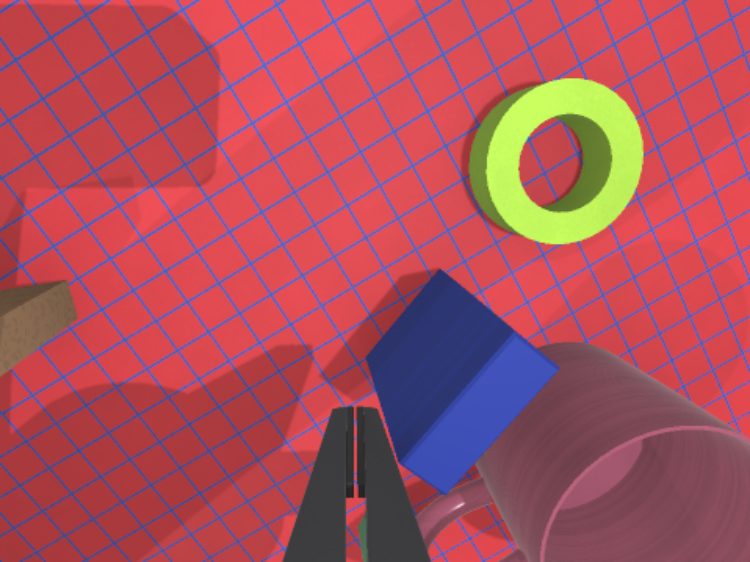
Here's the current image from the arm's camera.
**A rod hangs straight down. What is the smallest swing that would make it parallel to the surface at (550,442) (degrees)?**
0 deg

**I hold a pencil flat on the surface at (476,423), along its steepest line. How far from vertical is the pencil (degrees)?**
90 deg

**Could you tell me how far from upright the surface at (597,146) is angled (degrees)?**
0 deg

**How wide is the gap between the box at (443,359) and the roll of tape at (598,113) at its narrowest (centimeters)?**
2.6cm

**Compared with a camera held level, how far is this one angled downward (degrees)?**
75 deg

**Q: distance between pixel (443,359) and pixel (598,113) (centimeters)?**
9.7cm

